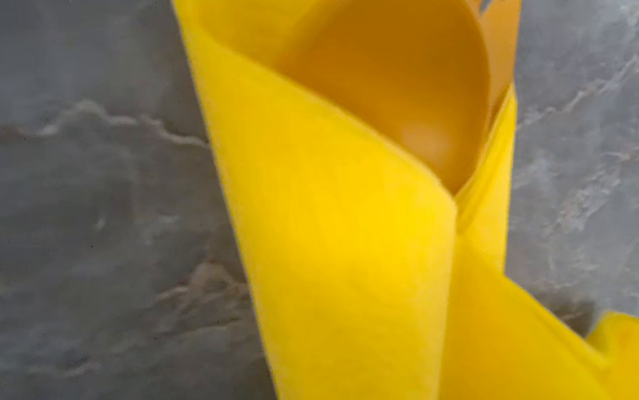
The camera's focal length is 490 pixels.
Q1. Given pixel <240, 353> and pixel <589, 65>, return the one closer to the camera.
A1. The nearer one is pixel <240, 353>.

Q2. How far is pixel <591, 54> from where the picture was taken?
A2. 105 mm, roughly.

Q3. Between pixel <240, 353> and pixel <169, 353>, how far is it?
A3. roughly 11 mm

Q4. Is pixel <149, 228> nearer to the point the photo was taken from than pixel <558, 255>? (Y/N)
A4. Y

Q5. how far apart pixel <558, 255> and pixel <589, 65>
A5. Close to 40 mm.

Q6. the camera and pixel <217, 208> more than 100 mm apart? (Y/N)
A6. N

